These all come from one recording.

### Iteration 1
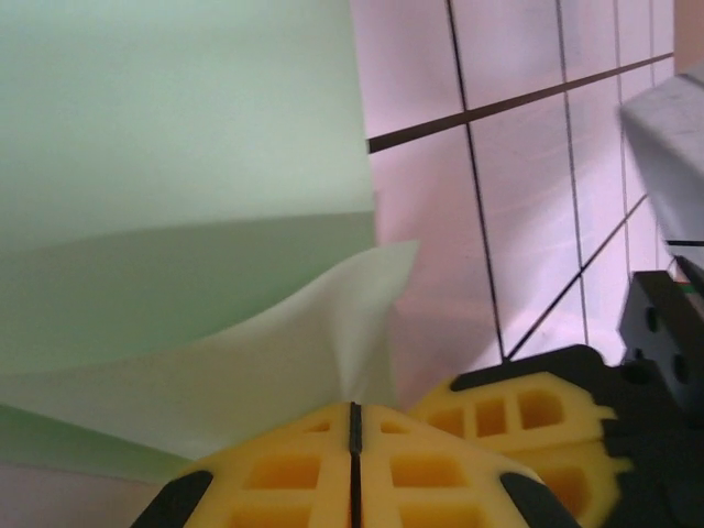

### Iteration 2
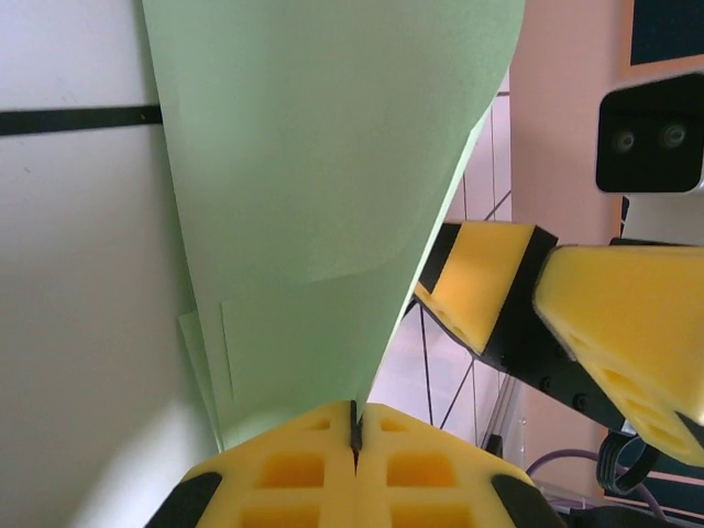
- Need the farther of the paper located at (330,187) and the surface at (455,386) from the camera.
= surface at (455,386)
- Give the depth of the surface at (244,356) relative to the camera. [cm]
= 10.1
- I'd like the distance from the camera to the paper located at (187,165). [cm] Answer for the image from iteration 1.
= 8.2
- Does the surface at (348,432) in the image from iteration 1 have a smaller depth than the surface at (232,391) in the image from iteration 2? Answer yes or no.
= Yes.
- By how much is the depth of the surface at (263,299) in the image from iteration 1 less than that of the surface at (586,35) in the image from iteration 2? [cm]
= 37.0
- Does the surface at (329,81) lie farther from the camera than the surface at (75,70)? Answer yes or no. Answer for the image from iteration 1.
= Yes.
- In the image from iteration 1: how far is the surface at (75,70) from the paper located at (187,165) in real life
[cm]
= 2.2
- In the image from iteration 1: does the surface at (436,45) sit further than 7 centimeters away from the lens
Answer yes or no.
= Yes.
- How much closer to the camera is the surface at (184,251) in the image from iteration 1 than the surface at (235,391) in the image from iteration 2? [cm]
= 2.1
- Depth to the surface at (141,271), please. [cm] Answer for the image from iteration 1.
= 7.7
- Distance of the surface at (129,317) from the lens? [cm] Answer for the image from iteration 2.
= 8.8
